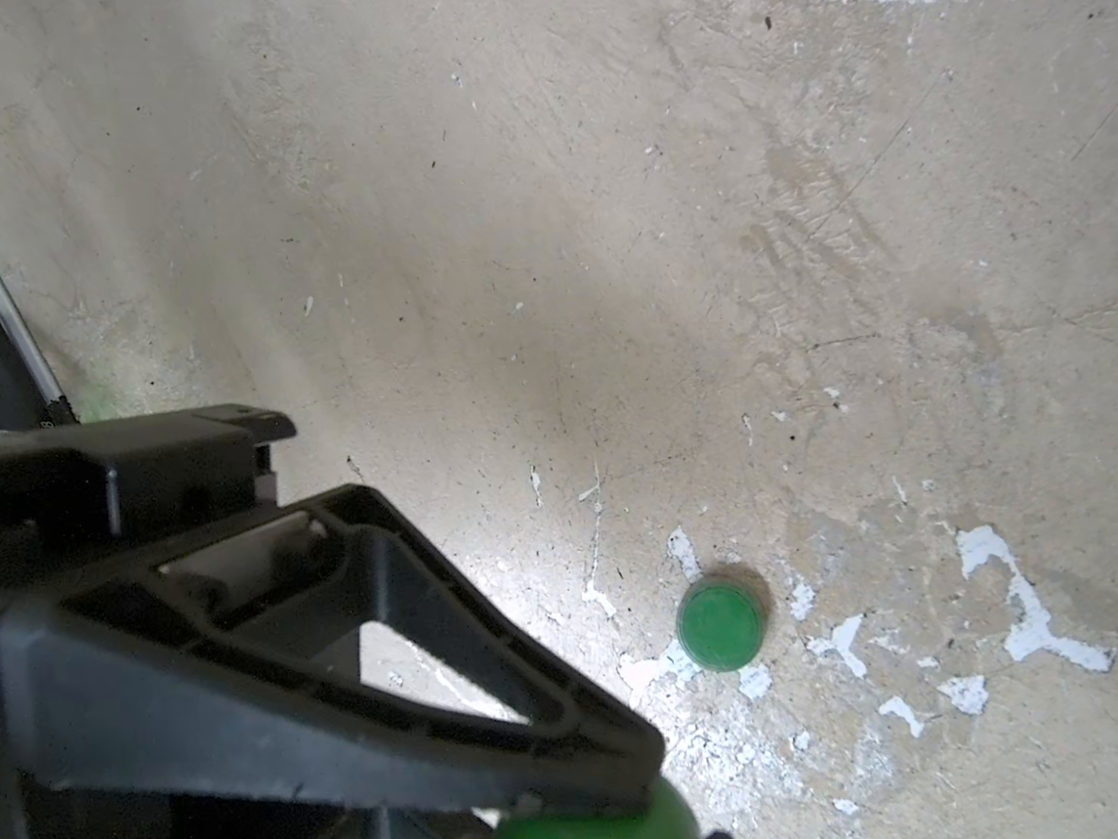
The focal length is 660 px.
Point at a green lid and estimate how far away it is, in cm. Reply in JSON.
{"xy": [723, 625], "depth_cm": 24.7}
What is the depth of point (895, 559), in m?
0.242
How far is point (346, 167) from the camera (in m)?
0.298
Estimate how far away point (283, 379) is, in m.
0.310
